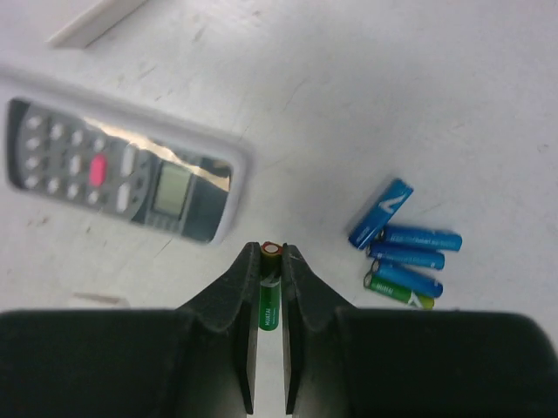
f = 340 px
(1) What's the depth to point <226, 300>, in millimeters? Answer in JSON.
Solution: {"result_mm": 84}
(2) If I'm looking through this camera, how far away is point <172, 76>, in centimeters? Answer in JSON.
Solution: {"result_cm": 15.6}
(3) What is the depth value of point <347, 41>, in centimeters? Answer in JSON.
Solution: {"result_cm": 15.1}
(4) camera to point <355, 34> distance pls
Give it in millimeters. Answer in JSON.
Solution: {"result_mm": 150}
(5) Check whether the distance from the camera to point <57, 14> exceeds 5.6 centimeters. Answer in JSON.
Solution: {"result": true}
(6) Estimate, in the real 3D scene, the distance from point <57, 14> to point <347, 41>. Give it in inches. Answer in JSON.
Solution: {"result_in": 4.5}
